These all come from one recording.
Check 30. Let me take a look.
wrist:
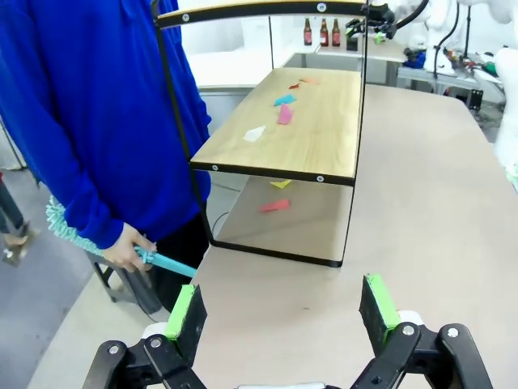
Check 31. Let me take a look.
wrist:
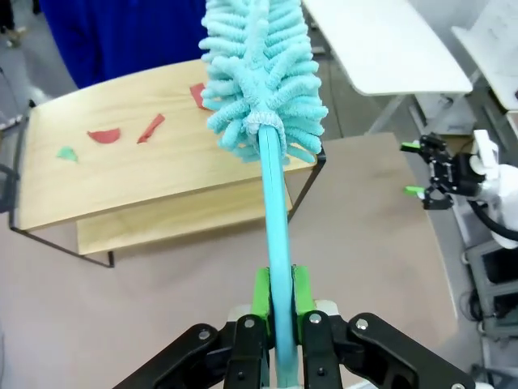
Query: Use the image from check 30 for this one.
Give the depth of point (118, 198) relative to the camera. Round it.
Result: 0.56 metres.
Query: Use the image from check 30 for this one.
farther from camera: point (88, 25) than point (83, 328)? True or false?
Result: False.
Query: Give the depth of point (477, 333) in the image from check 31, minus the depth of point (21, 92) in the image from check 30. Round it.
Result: 1.22 metres.
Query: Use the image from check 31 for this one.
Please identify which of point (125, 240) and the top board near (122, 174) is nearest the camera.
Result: The top board near (122, 174).
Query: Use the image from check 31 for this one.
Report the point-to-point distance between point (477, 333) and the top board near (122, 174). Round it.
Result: 2.33 metres.
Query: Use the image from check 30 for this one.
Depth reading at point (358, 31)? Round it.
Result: 0.77 metres.
